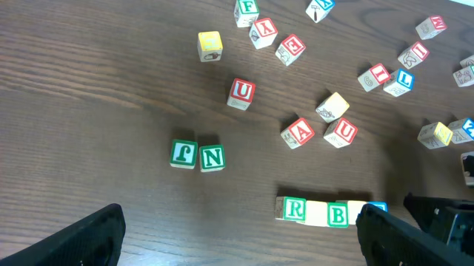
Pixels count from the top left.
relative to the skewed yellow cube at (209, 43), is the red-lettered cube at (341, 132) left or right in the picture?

right

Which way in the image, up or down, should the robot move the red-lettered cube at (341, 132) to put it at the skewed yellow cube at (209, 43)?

up

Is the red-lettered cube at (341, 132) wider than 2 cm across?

yes

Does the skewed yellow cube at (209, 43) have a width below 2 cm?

no

